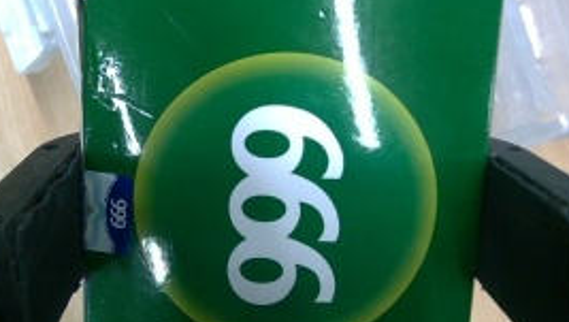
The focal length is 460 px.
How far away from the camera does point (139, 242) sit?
0.278 ft

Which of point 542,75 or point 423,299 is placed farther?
point 542,75

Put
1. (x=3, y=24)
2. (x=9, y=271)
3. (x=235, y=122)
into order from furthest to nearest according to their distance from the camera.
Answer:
(x=3, y=24) → (x=235, y=122) → (x=9, y=271)

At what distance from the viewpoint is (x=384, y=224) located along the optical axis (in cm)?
8.8

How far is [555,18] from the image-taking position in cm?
32.7

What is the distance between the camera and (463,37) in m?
0.084

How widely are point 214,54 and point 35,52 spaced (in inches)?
6.90

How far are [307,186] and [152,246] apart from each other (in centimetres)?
3.1

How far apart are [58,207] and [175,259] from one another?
0.023m

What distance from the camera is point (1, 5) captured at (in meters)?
0.221

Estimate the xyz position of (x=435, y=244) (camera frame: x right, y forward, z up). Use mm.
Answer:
(28, 91, -15)

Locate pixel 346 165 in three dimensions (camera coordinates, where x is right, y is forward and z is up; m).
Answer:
(0.011, 0.085, -0.001)

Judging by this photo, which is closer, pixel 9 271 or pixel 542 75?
pixel 9 271

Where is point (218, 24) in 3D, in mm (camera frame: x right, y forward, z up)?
(-12, 79, 24)

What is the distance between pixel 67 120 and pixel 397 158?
25.2 cm

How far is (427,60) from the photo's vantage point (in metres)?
0.084

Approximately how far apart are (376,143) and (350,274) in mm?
25

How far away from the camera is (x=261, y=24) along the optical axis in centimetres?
7.9

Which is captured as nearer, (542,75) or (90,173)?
(90,173)

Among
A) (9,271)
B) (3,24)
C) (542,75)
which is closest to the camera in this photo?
(9,271)

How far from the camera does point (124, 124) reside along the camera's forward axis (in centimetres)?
8.1

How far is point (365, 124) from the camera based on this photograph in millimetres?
84
